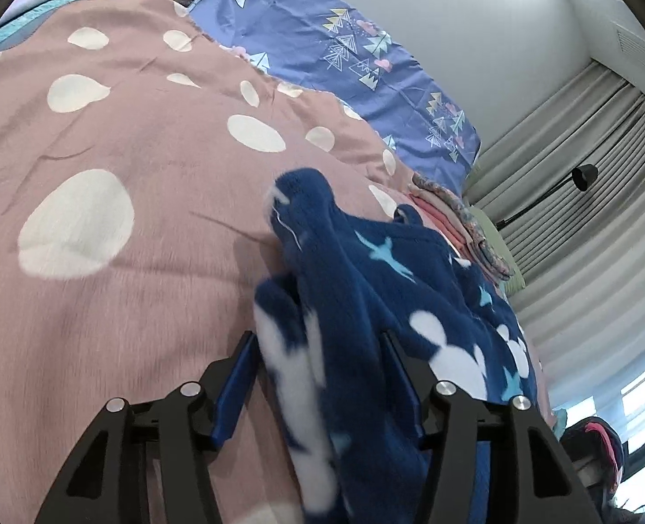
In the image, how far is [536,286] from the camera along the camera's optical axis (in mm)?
1087

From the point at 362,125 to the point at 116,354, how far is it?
0.711 metres

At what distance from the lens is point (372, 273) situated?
0.456 ft

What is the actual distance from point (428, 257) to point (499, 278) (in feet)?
1.495

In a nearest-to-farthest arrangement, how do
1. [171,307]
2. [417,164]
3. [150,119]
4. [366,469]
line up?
[366,469], [171,307], [150,119], [417,164]

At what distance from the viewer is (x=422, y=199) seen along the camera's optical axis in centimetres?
64.4

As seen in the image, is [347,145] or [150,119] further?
[347,145]

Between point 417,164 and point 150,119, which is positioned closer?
point 150,119

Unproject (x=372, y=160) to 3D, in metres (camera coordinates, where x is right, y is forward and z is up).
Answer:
(0.119, 0.610, 0.243)

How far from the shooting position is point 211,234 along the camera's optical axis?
0.133m

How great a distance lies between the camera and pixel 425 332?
13.2 centimetres

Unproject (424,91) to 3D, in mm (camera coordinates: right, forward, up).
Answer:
(451, 965, 754)

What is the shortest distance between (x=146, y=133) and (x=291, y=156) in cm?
13.8

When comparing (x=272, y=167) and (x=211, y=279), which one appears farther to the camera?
(x=272, y=167)

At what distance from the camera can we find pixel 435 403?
0.228ft

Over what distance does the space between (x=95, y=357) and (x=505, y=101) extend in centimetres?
190.8

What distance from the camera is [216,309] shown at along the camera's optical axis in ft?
0.358

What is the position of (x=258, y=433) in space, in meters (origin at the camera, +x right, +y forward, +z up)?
(-0.024, 0.086, -0.064)

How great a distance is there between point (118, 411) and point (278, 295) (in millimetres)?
75

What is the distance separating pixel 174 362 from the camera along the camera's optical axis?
8.2cm

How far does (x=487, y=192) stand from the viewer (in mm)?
1438

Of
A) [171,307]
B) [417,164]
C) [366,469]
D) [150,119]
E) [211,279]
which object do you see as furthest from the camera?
[417,164]

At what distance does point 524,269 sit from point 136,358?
1557 mm
